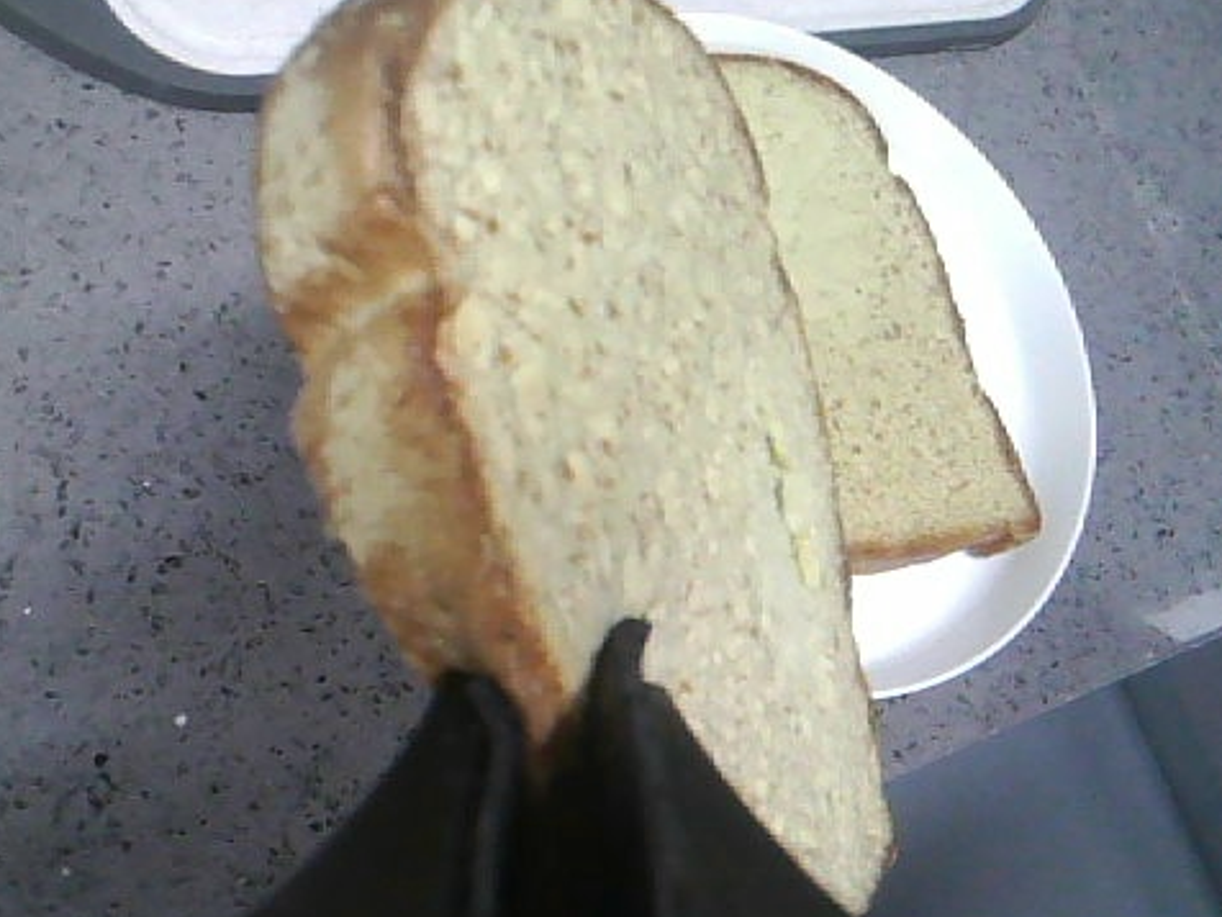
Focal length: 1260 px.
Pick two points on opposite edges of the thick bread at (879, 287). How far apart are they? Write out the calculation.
Physical size ≈ 12.9 cm
Edges: (826, 79), (948, 551)
Size in the image = √((948 − 826)² + (551 − 79)²) = 488 px
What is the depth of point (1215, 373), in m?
0.39
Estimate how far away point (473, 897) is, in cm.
8.3
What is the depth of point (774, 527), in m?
0.17
